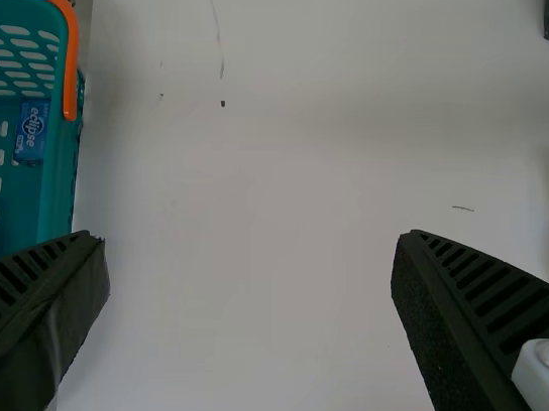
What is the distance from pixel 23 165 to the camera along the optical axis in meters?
0.48

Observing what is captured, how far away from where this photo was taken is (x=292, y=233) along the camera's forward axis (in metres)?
0.37

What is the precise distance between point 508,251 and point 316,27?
11.72 inches

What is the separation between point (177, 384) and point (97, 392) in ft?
0.21

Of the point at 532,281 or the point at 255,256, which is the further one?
the point at 255,256

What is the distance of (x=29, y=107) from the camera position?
0.48 metres

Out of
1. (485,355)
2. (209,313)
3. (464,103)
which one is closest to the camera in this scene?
(485,355)

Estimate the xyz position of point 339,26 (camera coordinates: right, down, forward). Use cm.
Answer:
(6.8, -18.7, 40.9)

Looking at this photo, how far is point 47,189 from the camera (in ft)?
0.95

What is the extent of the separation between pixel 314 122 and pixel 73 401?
1.067ft

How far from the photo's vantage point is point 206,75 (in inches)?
15.18

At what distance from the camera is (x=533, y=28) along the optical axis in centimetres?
42.5

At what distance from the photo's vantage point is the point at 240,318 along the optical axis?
0.35 metres

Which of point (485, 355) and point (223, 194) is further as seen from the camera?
point (223, 194)

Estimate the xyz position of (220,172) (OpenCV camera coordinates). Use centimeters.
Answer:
(-5.0, -3.1, 37.0)

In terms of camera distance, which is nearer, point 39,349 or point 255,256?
point 39,349

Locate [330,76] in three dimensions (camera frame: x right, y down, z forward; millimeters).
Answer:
(57, -131, 398)

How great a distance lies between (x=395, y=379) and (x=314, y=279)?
0.379 feet

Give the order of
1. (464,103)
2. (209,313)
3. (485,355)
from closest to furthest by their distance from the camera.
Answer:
1. (485,355)
2. (209,313)
3. (464,103)

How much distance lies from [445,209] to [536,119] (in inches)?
5.69

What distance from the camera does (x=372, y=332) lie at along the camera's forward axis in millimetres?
358

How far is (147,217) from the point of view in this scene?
0.36m

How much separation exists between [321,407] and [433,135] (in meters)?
0.28
